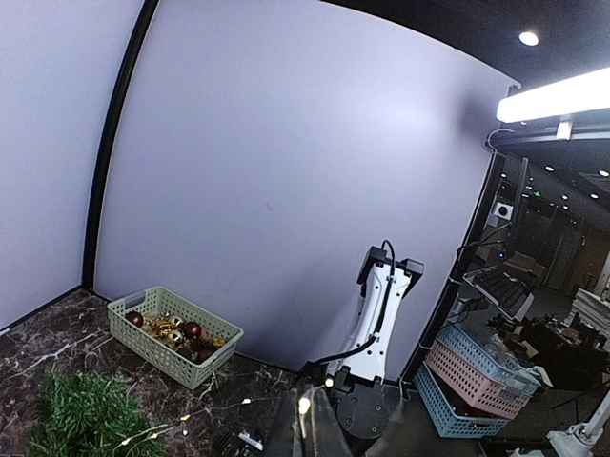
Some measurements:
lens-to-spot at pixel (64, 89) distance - 57.2 centimeters.
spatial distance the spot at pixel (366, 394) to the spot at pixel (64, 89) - 83.0 centimeters.
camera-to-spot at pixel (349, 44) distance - 70.3 centimeters.
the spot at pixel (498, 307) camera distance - 66.4 centimeters.
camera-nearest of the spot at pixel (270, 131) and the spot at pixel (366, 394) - The spot at pixel (366, 394).
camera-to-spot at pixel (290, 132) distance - 76.3 centimeters.
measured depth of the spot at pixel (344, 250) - 80.9 centimeters.
